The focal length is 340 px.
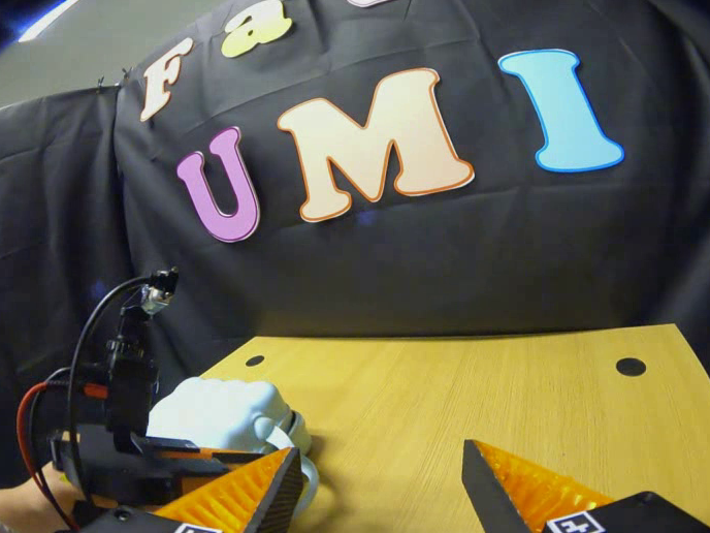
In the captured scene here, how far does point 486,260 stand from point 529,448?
398 mm

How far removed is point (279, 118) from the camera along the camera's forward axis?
687mm

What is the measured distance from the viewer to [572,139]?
472 mm

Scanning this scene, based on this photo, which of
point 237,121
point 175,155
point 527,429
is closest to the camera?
point 527,429

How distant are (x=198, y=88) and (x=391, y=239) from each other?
773 millimetres

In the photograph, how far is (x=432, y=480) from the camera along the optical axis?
338 mm

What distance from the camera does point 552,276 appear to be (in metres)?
0.566

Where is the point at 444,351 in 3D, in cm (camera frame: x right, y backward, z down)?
(18.7, -65.3, 20.0)

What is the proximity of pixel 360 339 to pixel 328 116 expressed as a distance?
596 mm

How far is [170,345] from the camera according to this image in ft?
3.516

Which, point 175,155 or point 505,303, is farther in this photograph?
point 175,155

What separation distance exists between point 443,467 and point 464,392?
0.179 m

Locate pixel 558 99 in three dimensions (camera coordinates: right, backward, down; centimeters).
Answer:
(36.5, -45.9, -37.7)

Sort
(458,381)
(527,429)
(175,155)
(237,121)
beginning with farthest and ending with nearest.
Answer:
(175,155), (237,121), (458,381), (527,429)

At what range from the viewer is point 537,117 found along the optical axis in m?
0.489

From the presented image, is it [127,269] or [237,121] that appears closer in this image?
[237,121]

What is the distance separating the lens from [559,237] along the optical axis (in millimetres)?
535

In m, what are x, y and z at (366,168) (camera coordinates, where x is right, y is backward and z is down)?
(0.021, -0.641, -0.224)

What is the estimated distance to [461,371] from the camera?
569mm

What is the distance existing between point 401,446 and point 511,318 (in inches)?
15.01

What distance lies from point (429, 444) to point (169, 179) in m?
1.014

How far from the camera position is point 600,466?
258mm
